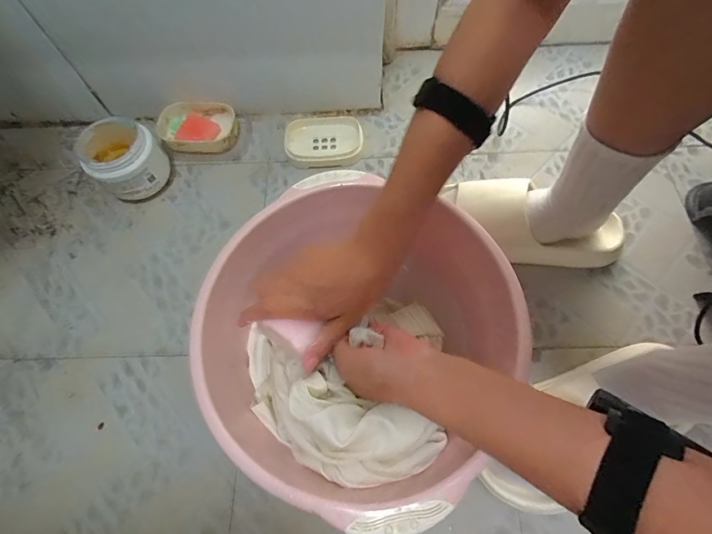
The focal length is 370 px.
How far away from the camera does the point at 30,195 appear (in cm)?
57.7

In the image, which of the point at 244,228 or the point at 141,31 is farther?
the point at 141,31

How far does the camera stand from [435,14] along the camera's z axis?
613 millimetres

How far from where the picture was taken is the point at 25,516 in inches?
15.56

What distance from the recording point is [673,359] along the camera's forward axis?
1.009 feet

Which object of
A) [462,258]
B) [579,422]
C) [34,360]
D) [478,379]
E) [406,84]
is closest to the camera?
[579,422]

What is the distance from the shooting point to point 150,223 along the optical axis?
1.788 feet

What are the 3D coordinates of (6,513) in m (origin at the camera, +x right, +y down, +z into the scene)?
(-0.379, 0.268, 0.396)

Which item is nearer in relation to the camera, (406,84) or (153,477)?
(153,477)

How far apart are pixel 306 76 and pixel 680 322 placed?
604 millimetres

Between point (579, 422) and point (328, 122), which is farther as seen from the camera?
point (328, 122)

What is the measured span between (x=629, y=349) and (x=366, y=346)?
1.080ft

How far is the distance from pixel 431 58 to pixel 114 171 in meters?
0.557

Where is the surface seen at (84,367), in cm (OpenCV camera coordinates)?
(-34.2, 12.6, 46.0)

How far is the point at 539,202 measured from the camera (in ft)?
1.392

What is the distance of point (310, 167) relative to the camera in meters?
0.567

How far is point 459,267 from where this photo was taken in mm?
421

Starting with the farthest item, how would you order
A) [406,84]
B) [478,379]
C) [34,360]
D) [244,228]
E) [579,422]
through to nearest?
[406,84] → [34,360] → [244,228] → [478,379] → [579,422]

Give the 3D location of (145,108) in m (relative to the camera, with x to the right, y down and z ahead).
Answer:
(-0.353, -0.265, 0.612)

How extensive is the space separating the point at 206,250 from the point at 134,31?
0.992 ft

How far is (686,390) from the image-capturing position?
28.2 cm

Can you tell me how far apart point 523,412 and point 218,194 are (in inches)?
19.50

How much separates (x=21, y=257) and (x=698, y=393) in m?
0.783
